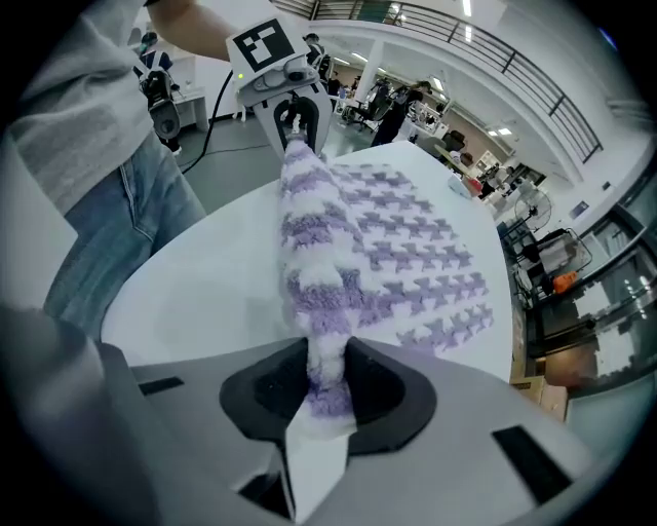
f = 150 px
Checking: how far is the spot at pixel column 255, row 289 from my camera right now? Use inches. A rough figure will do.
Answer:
6 inches
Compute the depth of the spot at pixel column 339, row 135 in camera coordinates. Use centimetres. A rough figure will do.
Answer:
273 centimetres
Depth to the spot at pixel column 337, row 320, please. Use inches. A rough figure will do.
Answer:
4 inches
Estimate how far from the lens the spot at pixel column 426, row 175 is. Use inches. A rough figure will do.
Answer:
18 inches
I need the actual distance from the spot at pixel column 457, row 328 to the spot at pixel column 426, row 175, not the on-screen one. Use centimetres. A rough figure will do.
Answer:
50 centimetres
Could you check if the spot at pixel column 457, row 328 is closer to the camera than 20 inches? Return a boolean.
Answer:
True
